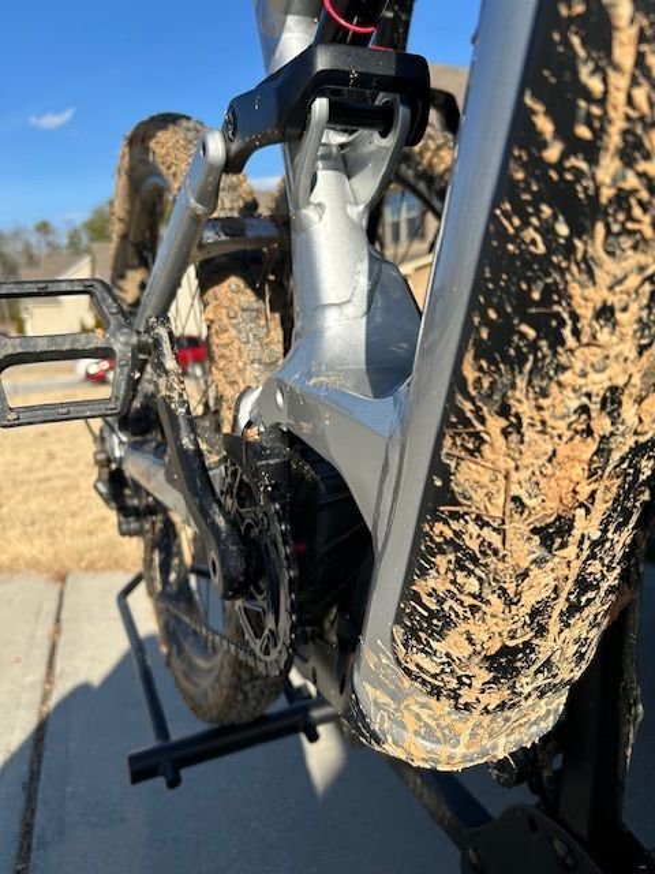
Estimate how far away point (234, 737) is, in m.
0.632
